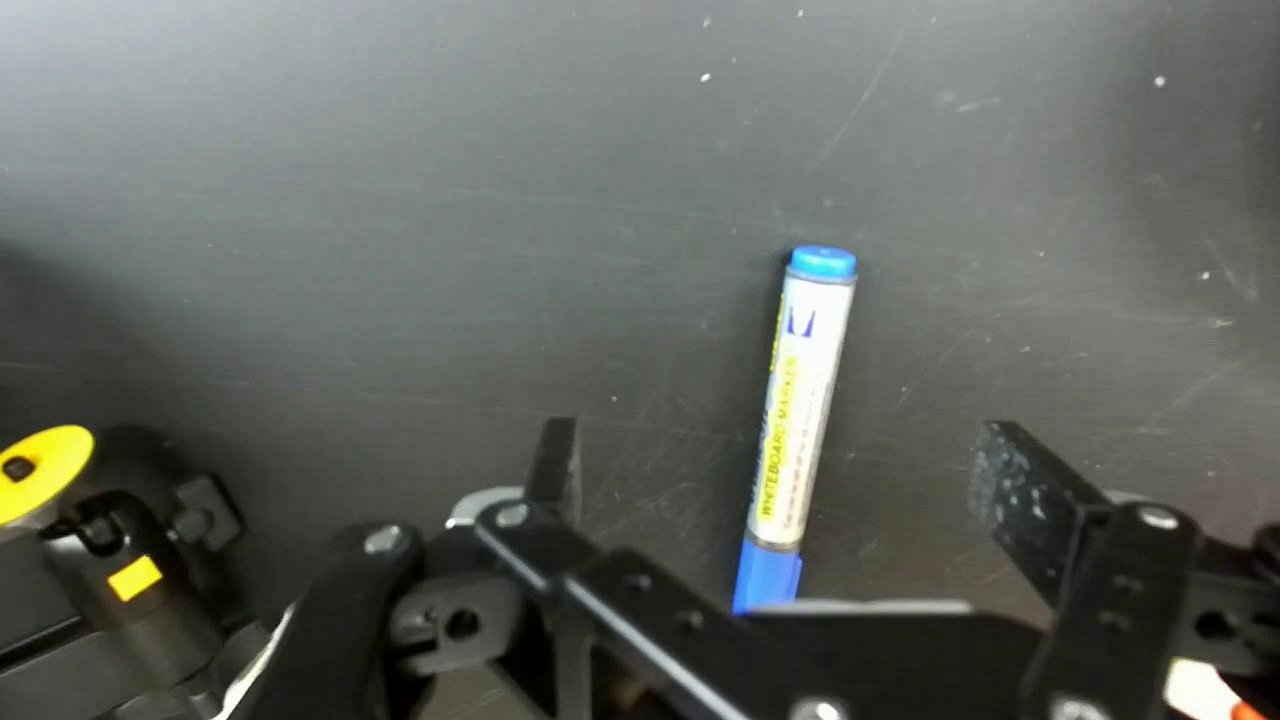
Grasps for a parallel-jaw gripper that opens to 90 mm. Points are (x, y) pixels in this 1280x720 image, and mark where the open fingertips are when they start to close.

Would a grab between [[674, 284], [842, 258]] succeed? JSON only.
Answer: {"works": false, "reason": "off_balance"}

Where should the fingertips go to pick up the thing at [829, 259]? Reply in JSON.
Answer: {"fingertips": [[720, 430], [847, 438]]}

